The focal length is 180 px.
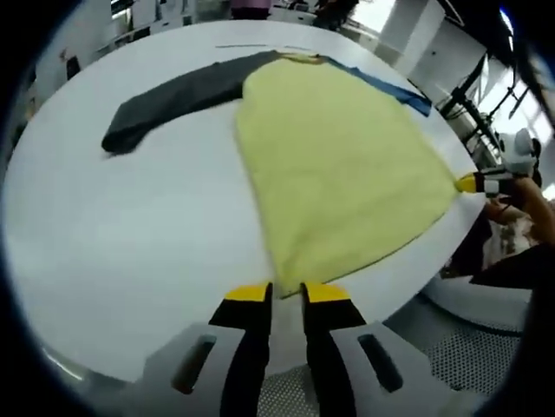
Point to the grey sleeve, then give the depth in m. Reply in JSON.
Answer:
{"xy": [174, 100], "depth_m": 0.185}

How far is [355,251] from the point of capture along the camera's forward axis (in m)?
0.15

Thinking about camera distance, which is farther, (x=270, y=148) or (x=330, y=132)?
(x=330, y=132)

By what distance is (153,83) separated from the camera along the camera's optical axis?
20.5cm

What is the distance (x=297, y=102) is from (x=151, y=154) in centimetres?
19.2

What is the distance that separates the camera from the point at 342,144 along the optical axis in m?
0.20

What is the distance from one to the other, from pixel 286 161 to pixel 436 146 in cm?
36.1

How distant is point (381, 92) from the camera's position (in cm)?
31.5

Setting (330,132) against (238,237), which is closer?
(238,237)

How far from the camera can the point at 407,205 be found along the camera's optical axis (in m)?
0.18

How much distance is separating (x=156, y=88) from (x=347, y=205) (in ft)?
1.07

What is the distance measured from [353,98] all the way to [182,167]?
28.3 cm

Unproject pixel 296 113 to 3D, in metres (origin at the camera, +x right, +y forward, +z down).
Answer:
(0.014, 0.208, -0.112)

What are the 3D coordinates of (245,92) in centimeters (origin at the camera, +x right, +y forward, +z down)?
(-5.2, 21.0, -14.9)

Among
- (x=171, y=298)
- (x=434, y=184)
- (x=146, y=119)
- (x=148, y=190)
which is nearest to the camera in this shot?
(x=171, y=298)

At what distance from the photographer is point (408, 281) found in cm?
14.6

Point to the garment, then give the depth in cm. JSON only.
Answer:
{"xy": [338, 165], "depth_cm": 18.5}

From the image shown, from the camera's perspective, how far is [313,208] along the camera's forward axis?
157 mm

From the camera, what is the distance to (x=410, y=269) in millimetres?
152
